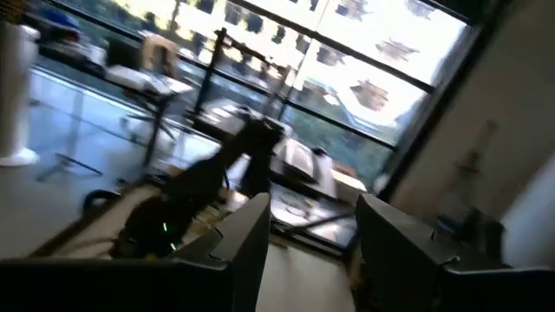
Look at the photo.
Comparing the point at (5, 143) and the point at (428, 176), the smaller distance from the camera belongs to the point at (5, 143).
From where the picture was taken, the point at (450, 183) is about 10.2 feet away.
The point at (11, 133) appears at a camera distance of 6.2 feet.
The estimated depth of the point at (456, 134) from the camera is 9.8 feet.
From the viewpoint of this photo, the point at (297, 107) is 11.3 feet away.
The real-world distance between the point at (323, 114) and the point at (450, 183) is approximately 5.3 feet.
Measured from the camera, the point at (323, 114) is 11.3 feet away.
